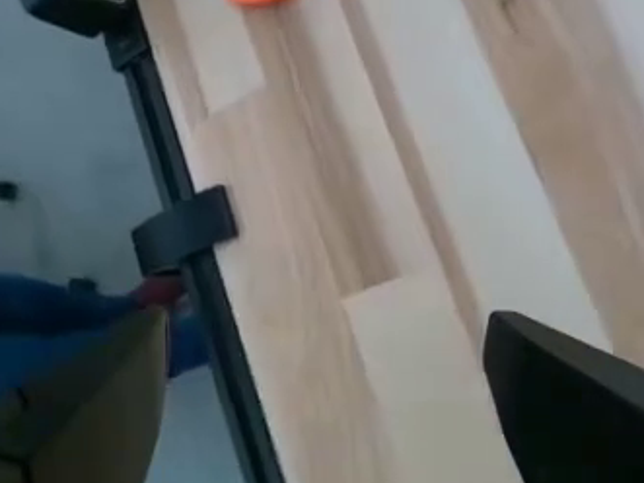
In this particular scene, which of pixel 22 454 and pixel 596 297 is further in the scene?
pixel 596 297

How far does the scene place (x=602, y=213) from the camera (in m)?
0.219

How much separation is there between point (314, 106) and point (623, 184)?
0.120 meters

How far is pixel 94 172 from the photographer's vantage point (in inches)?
57.44

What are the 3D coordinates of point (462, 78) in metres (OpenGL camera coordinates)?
(0.052, 0.061, -0.239)

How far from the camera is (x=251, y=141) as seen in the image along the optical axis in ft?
0.923

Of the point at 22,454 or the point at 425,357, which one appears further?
the point at 425,357

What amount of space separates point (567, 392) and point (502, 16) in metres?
0.182

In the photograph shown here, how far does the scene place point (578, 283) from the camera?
222mm

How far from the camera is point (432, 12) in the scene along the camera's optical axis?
0.244m

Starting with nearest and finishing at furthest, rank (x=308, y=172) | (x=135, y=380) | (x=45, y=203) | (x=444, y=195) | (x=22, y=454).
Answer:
(x=22, y=454)
(x=135, y=380)
(x=444, y=195)
(x=308, y=172)
(x=45, y=203)

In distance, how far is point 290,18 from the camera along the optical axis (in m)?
0.272

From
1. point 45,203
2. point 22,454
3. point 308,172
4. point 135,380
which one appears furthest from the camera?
point 45,203

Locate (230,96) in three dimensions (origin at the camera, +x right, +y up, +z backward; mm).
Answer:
(-42, 66, -286)

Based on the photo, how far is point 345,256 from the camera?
10.29 inches

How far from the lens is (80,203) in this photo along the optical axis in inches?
58.23

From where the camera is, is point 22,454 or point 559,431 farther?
point 559,431

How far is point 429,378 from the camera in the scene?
0.246 m

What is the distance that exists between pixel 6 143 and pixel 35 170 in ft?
0.468

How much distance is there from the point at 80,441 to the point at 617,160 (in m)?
0.199

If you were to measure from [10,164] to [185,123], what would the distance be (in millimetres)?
1509

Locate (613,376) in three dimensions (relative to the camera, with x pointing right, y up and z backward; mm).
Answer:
(35, -16, -81)

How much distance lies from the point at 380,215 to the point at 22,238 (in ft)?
5.065
